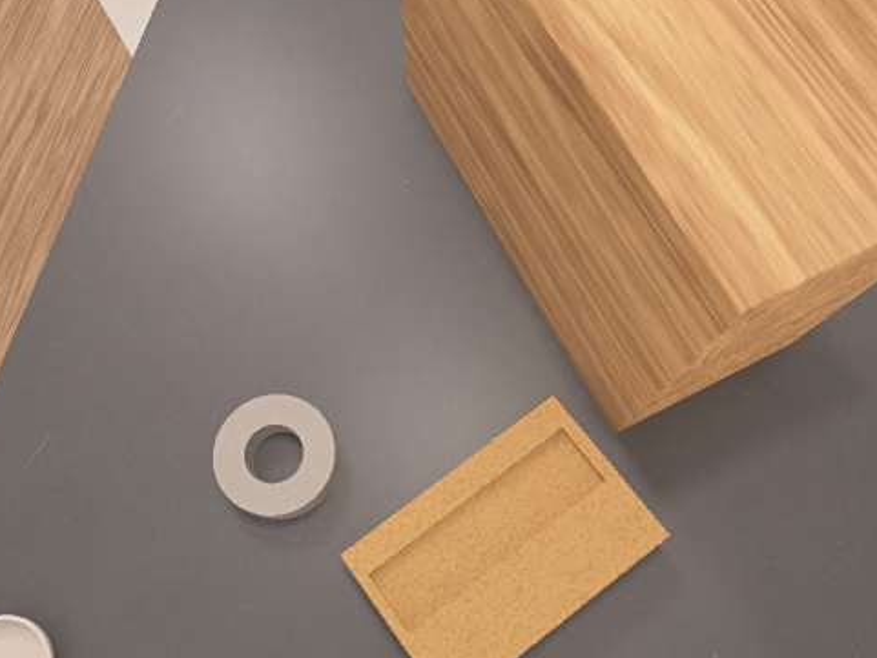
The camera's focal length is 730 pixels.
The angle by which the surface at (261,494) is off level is 0 deg.
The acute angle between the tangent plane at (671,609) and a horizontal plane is 0 deg.
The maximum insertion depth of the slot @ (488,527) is 0.5 cm.
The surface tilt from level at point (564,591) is 0 deg.
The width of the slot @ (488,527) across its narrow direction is 3.4 cm.
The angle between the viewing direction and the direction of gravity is 20 deg.
